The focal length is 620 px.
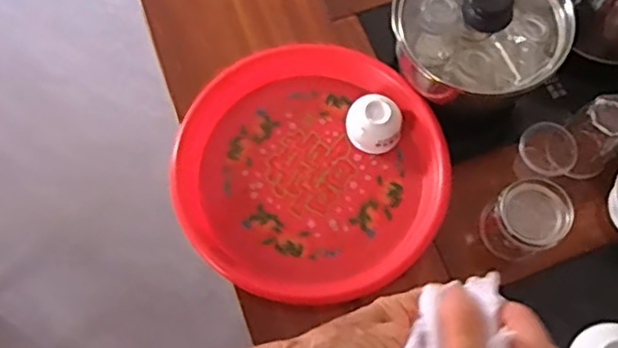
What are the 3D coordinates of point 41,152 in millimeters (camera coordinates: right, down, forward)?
(-591, -48, 1375)

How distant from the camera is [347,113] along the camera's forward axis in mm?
621

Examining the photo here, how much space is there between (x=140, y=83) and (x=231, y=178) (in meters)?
0.891

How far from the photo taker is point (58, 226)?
1.354 meters

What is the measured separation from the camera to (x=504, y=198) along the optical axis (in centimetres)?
55.0

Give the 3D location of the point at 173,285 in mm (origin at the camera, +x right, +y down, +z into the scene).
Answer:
(-315, 260, 1449)

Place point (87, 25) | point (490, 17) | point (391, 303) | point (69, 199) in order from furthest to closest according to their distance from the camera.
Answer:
point (87, 25), point (69, 199), point (490, 17), point (391, 303)

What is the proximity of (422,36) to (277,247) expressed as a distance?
0.259 m

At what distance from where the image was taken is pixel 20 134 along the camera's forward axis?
1.373 m

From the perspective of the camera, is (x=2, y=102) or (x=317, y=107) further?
(x=2, y=102)

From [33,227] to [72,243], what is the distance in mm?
86

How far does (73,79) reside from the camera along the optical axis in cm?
148.0

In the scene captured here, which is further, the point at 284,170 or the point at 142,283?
the point at 142,283

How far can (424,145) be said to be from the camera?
2.012 ft

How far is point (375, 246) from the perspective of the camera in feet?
1.922

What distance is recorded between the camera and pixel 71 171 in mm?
1376

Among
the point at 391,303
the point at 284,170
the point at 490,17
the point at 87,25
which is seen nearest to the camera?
the point at 391,303

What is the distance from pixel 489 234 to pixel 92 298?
1078 millimetres

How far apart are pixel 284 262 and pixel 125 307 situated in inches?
38.13

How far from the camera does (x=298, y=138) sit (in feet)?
2.044

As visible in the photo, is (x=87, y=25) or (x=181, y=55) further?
(x=87, y=25)

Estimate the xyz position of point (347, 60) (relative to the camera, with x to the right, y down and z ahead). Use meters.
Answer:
(0.038, -0.113, 0.624)

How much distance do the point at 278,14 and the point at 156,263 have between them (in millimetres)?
908
